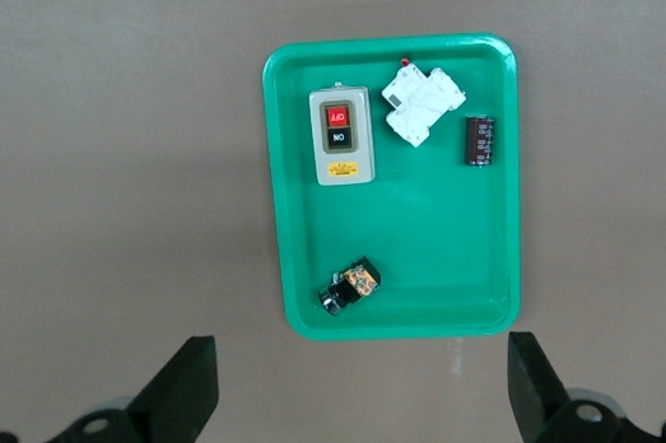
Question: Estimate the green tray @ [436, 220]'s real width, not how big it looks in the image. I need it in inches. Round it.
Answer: roughly 10 inches

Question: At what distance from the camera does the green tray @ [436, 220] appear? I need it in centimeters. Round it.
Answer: roughly 56 centimeters

